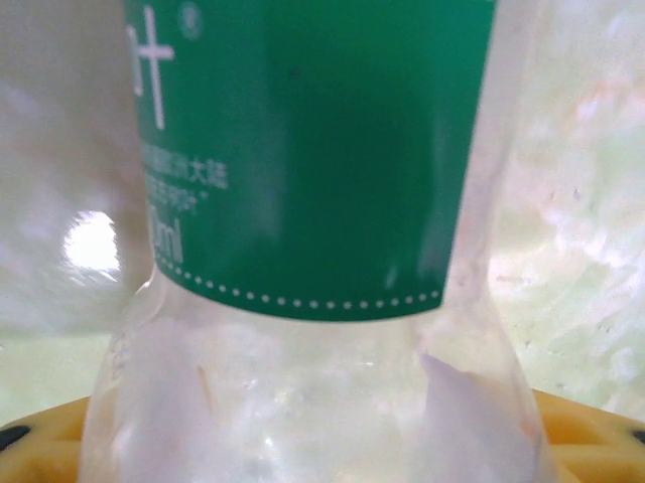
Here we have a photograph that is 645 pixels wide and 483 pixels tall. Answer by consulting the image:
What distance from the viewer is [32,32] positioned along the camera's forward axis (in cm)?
7.2

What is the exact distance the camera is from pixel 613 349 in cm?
16.4

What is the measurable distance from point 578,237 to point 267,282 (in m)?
0.104

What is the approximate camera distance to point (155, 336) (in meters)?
0.103

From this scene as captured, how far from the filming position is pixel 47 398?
4.26 inches

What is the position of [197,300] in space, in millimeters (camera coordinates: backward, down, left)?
(-105, 16, 33)

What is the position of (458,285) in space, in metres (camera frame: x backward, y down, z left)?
(-0.126, 0.014, -0.043)

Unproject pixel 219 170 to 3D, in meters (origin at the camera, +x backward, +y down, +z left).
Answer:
(-0.084, -0.015, 0.022)

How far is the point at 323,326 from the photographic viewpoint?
0.388 ft

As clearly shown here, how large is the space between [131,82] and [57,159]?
23mm

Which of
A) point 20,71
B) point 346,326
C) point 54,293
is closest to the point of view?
point 20,71

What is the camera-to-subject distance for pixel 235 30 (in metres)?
0.074

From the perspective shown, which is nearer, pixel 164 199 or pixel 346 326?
pixel 164 199

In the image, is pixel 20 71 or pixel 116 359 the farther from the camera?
pixel 116 359

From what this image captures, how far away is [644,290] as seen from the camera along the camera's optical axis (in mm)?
151

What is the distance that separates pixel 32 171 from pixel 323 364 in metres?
0.089

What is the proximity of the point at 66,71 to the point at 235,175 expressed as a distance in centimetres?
3.7

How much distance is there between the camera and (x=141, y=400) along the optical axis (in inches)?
2.89

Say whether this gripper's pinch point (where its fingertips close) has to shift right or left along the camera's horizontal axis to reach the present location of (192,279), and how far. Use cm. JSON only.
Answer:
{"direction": "left", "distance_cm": 3.2}

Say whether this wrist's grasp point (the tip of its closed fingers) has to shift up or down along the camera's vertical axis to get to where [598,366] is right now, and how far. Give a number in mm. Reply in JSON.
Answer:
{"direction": "down", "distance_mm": 24}

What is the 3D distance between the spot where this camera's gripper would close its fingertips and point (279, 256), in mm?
29

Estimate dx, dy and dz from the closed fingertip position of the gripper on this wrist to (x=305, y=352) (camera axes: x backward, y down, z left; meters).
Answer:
(-0.024, 0.004, 0.006)

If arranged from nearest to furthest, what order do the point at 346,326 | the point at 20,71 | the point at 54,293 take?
the point at 20,71
the point at 54,293
the point at 346,326

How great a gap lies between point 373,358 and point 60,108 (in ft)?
0.341

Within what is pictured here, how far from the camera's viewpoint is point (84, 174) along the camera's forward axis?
0.085 m
